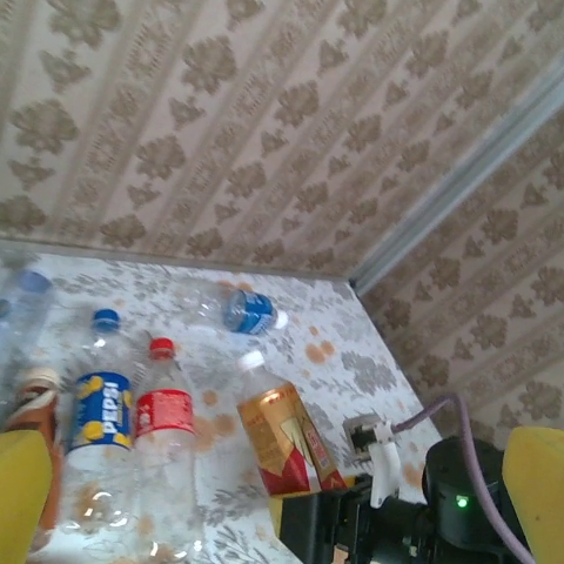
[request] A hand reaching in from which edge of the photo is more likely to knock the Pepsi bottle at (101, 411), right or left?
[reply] left
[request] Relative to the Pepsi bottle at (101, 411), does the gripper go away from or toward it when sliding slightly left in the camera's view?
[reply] toward
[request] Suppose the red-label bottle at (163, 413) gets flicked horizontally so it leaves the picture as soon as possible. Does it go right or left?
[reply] left
